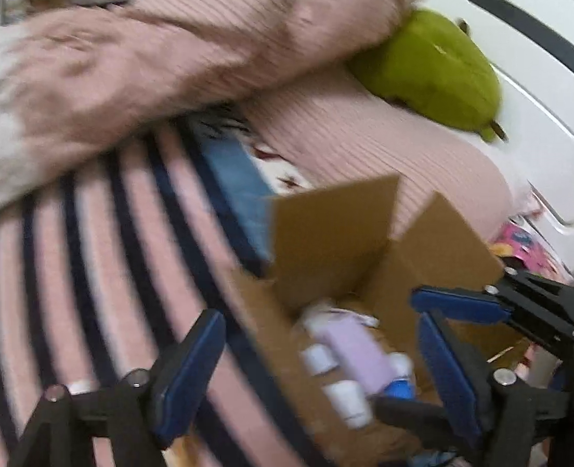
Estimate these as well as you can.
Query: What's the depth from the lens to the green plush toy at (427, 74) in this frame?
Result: About 48.9 cm
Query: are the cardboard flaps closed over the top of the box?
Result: no, they're open
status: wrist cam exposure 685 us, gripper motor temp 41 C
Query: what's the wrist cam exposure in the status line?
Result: The wrist cam exposure is 685 us.
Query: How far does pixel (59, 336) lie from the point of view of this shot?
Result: About 25.3 cm
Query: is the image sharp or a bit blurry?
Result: a bit blurry
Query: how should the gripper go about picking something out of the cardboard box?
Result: Come in from above through the opening, and avoid catching the flaps or knocking the other items.
